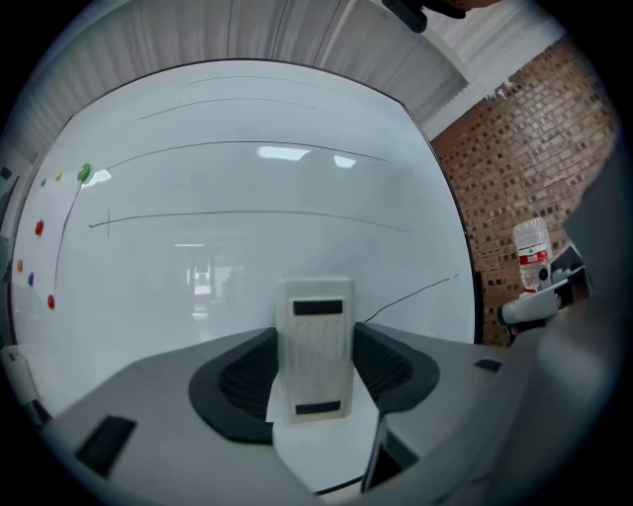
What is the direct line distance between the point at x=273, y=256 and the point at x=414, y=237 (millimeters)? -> 199 millimetres.
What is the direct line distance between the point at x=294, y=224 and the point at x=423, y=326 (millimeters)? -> 223 millimetres.
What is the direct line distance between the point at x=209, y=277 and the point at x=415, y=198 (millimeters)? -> 312 millimetres.
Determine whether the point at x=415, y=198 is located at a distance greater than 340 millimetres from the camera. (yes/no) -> No.
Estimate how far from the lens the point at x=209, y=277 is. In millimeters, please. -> 114 millimetres.
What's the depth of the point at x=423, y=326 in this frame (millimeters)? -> 173 millimetres.
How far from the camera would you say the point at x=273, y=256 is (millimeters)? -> 135 millimetres.
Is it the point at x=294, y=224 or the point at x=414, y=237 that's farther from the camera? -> The point at x=414, y=237.
